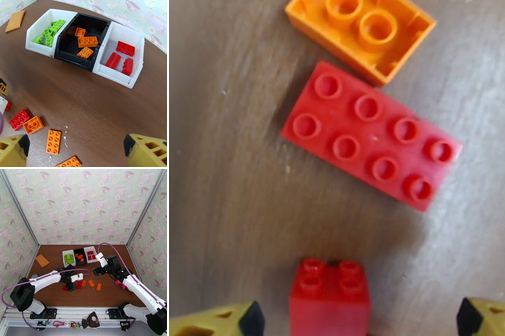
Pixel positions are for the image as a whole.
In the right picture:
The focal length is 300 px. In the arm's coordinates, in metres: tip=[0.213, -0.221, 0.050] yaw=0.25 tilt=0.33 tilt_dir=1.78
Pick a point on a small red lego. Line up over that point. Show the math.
Small red lego: at (330, 316)
Spot straight below the gripper: (358, 301)
Error right in the picture ≈ -0.011 m
Error up in the picture ≈ -0.006 m
Picture right, in the arm's axes = (cos(yaw), sin(yaw)) = (cos(0.25), sin(0.25)) = (0.969, 0.247)
Picture up, in the arm's axes = (-sin(yaw), cos(yaw)) = (-0.247, 0.969)
Move = error right * picture right + error up * picture up = -0.011 * (0.969, 0.247) + (-0.006) * (-0.247, 0.969) = (-0.009, -0.009) m
Target = tip + move = (0.213, -0.221) + (-0.009, -0.009) = (0.204, -0.230) m
Length of the move = sqrt((-0.009)^2 + (-0.009)^2) = 0.013 m
Lined up before moving (within 0.02 m)? 0.013 < 0.02, so yes
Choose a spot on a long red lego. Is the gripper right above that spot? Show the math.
Long red lego: at (372, 144)
Spot straight below the gripper: (358, 301)
Error right in the picture ≈ 0.005 m
Error up in the picture ≈ 0.057 m
Picture right, in the arm's axes = (cos(yaw), sin(yaw)) = (cos(0.25), sin(0.25)) = (0.969, 0.247)
Picture up, in the arm's axes = (-sin(yaw), cos(yaw)) = (-0.247, 0.969)
Move = error right * picture right + error up * picture up = 0.005 * (0.969, 0.247) + 0.057 * (-0.247, 0.969) = (-0.009, 0.056) m
Target = tip + move = (0.213, -0.221) + (-0.009, 0.056) = (0.204, -0.165) m
Length of the move = sqrt((-0.009)^2 + 0.056^2) = 0.057 m
Lined up (within 0.02 m)? 0.057 >= 0.02, so no
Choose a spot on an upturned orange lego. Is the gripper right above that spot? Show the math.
Upturned orange lego: at (361, 23)
Spot straight below the gripper: (358, 301)
Error right in the picture ≈ 0.000 m
Error up in the picture ≈ 0.101 m
Picture right, in the arm's axes = (cos(yaw), sin(yaw)) = (cos(0.25), sin(0.25)) = (0.969, 0.247)
Picture up, in the arm's axes = (-sin(yaw), cos(yaw)) = (-0.247, 0.969)
Move = error right * picture right + error up * picture up = 0.000 * (0.969, 0.247) + 0.101 * (-0.247, 0.969) = (-0.025, 0.098) m
Target = tip + move = (0.213, -0.221) + (-0.025, 0.098) = (0.188, -0.123) m
Length of the move = sqrt((-0.025)^2 + 0.098^2) = 0.101 m
Lined up (within 0.02 m)? 0.101 >= 0.02, so no
